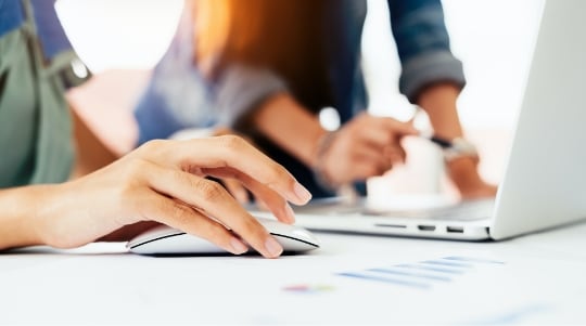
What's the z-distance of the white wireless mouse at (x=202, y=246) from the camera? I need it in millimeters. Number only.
628
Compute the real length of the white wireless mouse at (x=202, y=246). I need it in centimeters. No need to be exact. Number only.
11
